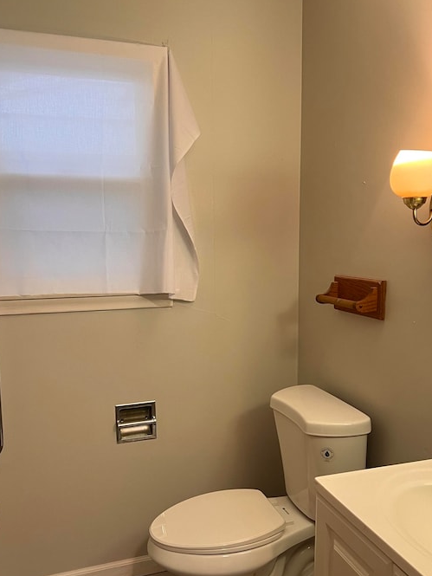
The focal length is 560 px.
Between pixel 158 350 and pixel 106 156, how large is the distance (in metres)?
0.79

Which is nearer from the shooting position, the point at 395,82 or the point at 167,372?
the point at 395,82

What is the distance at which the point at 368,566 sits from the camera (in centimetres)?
119

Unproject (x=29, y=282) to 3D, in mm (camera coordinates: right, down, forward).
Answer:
(-684, -17, 2076)

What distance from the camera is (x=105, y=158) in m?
2.14

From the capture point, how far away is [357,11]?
1.98m

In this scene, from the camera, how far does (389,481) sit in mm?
1377

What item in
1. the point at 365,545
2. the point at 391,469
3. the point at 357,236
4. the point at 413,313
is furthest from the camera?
the point at 357,236

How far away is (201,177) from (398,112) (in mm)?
825

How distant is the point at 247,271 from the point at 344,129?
69 cm

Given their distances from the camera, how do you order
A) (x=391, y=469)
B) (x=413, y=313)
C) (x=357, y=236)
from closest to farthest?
(x=391, y=469)
(x=413, y=313)
(x=357, y=236)

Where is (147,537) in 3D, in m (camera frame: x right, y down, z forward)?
(-0.29, 1.06, 2.33)

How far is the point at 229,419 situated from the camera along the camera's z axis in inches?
95.2

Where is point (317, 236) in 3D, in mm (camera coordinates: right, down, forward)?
(419, -214, 2297)

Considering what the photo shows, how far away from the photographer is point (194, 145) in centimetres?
226

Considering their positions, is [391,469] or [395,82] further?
[395,82]

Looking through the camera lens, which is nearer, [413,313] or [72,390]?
[413,313]

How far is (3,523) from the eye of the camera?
2.14m

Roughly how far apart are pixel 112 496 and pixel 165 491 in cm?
23

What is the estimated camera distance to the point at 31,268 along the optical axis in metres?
2.07

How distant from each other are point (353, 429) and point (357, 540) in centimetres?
61

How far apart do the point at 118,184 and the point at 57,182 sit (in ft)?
0.72

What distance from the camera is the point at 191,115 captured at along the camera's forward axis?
2.22m
